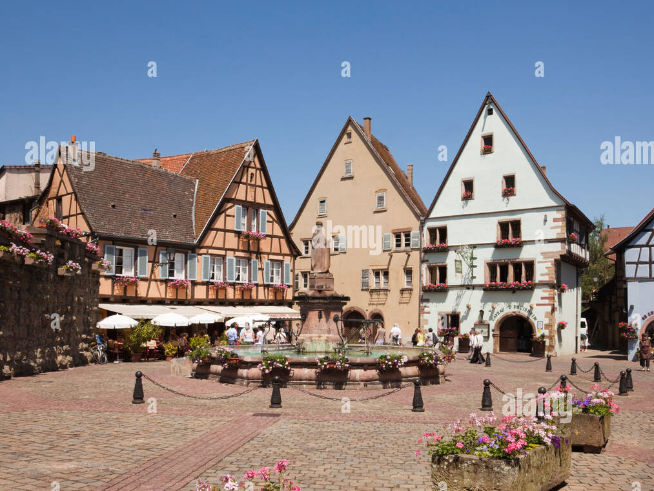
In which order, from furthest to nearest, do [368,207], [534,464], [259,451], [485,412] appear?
[368,207], [485,412], [259,451], [534,464]

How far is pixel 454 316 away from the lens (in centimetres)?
3747

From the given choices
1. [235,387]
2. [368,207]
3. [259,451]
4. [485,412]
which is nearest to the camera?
[259,451]

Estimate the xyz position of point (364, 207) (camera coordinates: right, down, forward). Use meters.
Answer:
(2.65, -2.70, 43.10)

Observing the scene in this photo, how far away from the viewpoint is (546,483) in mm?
6873

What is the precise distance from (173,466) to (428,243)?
106 feet

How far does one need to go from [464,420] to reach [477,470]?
596 cm

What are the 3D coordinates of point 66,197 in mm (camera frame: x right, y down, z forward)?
(-13804, -2540, 33050)

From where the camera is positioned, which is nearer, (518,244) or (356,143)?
(518,244)

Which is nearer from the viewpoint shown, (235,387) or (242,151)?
(235,387)

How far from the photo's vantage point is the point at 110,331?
1219 inches

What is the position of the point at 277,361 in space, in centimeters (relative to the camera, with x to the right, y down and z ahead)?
(-143, 333, 1752)

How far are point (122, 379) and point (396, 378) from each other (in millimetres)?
8991

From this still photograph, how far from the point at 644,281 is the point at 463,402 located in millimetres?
21070

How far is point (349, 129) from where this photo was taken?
44178 millimetres

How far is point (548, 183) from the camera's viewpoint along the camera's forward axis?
35131 mm

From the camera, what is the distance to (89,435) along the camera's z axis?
1067cm

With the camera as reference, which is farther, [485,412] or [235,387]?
[235,387]

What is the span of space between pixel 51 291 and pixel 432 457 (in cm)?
1940

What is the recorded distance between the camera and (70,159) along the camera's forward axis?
3353 centimetres

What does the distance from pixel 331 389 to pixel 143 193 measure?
74.5 feet

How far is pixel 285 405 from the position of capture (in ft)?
47.8

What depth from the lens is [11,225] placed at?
18.6 m
